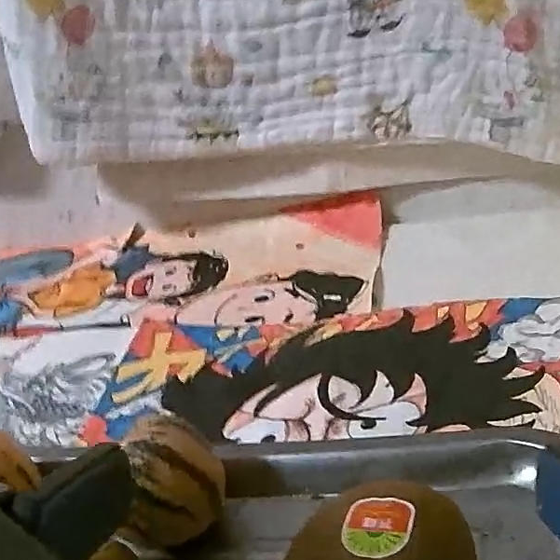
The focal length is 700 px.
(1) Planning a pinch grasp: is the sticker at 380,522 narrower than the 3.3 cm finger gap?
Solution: Yep
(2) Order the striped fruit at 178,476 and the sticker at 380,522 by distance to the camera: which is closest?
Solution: The sticker
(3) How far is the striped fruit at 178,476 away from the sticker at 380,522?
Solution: About 3.5 in
